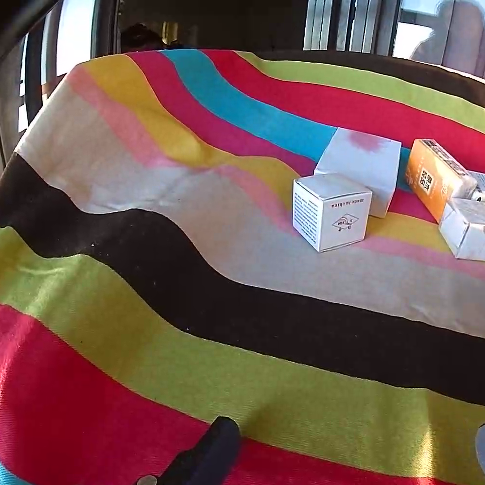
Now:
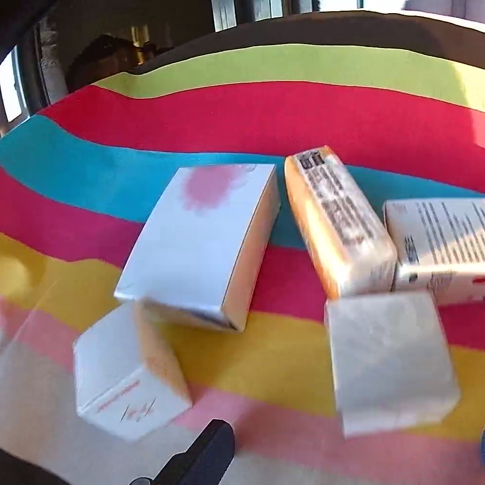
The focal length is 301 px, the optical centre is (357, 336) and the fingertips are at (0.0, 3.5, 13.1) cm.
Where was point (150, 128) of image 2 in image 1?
[289, 99]
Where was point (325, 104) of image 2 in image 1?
[414, 120]
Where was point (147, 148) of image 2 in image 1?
[289, 111]
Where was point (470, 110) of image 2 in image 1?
out of view
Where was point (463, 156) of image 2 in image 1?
out of view
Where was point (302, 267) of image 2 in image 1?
[411, 198]
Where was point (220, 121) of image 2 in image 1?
[345, 111]
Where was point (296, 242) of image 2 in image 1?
[405, 188]
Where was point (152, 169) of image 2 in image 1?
[295, 125]
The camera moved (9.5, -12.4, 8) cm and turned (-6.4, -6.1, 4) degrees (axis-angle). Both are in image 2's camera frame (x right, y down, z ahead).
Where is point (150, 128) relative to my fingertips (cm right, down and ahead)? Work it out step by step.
Same point in image 1: (289, 99)
Lens distortion: too large to triangulate
Depth by eye ~ 15.6 cm
Right of the camera ~ -16.9 cm
Down from the camera ~ -17.1 cm
Offset = (right, down, depth) - fingertips = (-16.9, -17.1, 15.6) - (0.0, 3.5, 13.1) = (-16.9, -20.6, 2.5) cm
Between the fingers? no
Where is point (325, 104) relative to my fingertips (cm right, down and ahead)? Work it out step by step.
Same point in image 1: (414, 120)
Lens distortion: too large to triangulate
Depth by eye ~ 15.7 cm
Right of the camera ~ -2.1 cm
Down from the camera ~ -15.6 cm
Offset = (right, down, depth) - fingertips = (-2.1, -15.6, 15.7) - (0.0, 3.5, 13.1) = (-2.1, -19.1, 2.6) cm
Between the fingers? no
